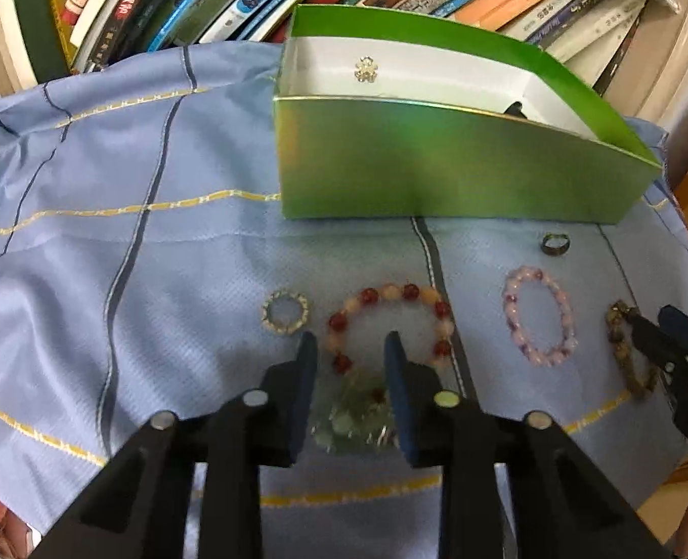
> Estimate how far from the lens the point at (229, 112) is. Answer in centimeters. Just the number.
20.6
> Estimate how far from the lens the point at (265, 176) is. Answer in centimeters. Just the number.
17.9
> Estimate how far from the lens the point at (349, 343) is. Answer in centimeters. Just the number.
13.4
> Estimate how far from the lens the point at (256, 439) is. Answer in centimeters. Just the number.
6.7
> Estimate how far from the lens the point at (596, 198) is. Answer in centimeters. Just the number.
15.8
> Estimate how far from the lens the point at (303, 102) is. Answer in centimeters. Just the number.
10.0
